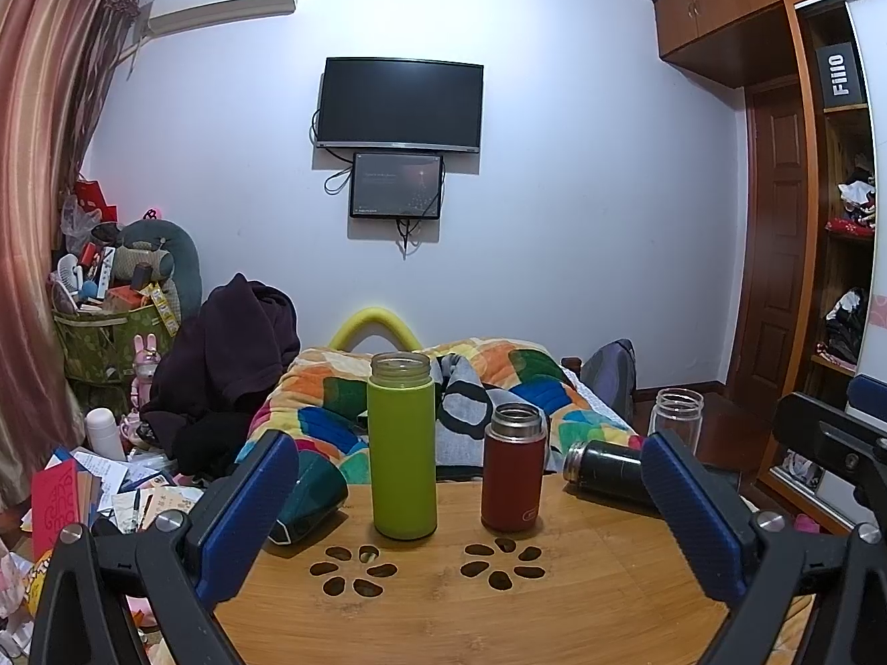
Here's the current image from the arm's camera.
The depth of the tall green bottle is 34.4 centimeters.
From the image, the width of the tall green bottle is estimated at 6.0 centimeters.
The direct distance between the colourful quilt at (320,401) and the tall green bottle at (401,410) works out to 60.1 centimeters.
